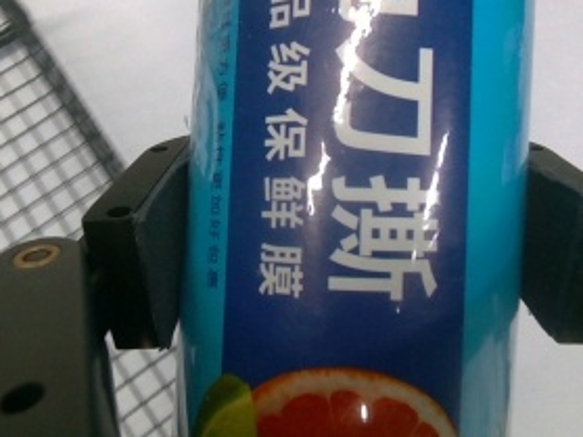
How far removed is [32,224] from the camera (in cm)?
24.0

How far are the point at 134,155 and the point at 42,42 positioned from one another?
0.087 metres

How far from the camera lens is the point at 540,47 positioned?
0.886 feet

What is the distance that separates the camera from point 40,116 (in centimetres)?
25.2

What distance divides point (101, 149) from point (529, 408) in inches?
10.41

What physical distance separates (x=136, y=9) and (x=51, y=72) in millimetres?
60

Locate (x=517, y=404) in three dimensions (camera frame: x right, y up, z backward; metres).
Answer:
(0.118, -0.097, -0.230)

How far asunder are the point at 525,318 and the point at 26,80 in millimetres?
303

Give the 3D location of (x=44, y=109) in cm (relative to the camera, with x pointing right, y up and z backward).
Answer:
(-13.4, 5.9, -25.3)

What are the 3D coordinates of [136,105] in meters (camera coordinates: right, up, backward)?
(-0.085, 0.063, -0.255)

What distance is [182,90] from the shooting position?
25.8 centimetres

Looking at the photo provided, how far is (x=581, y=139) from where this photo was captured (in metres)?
0.260

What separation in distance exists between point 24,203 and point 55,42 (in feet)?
0.309

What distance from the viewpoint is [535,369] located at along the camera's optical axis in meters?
0.234

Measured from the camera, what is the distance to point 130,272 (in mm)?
72

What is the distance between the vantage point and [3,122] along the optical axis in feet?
0.822

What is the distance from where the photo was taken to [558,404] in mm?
231
